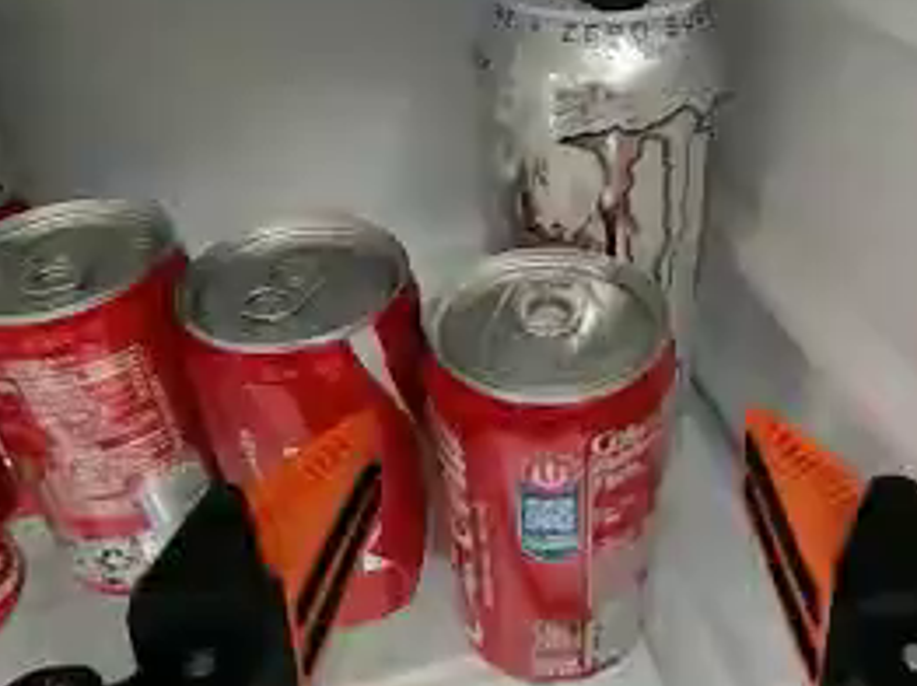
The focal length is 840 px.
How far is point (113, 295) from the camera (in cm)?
19.5
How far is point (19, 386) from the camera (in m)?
0.19
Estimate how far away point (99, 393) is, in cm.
20.2
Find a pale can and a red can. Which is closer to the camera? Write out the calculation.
Pale can: pixel (600, 134), depth ≈ 20.1 cm
Red can: pixel (551, 484), depth ≈ 17.5 cm
Depths: 17.5 < 20.1
Answer: red can
